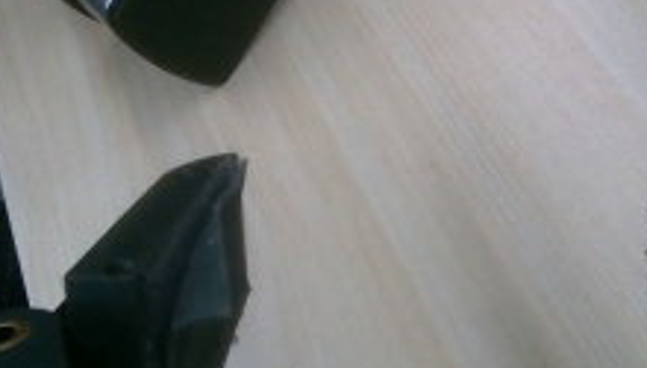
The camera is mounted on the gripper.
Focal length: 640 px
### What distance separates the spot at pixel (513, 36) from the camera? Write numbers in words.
Eight inches

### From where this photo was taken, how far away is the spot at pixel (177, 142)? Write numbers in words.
Nine inches

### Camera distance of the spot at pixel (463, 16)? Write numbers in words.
Eight inches

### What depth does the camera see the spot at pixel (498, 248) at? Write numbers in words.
Seven inches

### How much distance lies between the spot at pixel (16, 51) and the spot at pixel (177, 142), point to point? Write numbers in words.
Three inches

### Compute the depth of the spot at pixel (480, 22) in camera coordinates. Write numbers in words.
Eight inches

